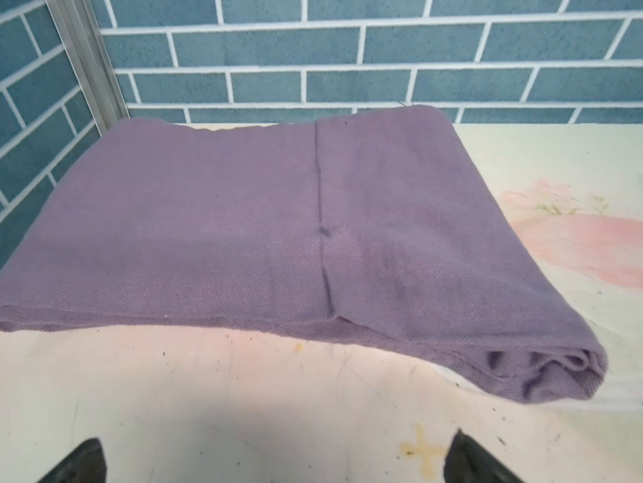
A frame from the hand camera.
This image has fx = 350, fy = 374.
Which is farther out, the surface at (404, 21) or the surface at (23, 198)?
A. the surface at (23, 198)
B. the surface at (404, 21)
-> B
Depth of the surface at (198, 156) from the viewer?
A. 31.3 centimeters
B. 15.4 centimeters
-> A
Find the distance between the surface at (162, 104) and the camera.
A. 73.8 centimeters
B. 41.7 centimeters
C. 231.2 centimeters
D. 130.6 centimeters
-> B
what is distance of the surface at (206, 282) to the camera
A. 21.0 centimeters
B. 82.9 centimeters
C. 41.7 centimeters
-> A
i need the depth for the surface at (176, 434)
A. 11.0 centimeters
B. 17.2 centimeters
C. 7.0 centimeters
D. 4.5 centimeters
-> B
